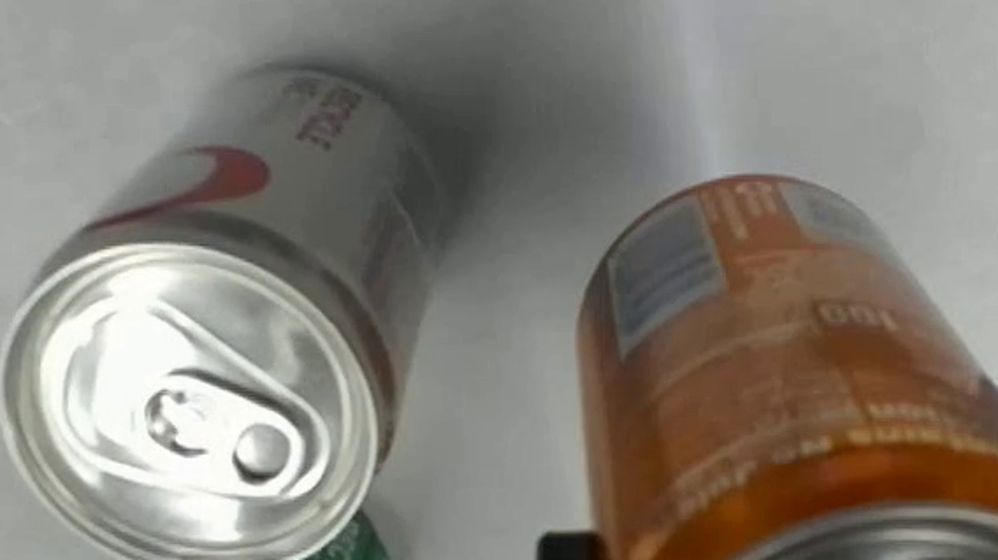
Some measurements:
Suppose someone pokes the silver Diet Coke can @ (211, 339) so it slides left in the picture; does it go away from the centre or toward the centre of the frame? Return JSON.
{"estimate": "away from the centre"}
Swinging the camera right or left: which one points it more away from the silver Diet Coke can @ (211, 339)? Return JSON.
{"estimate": "right"}
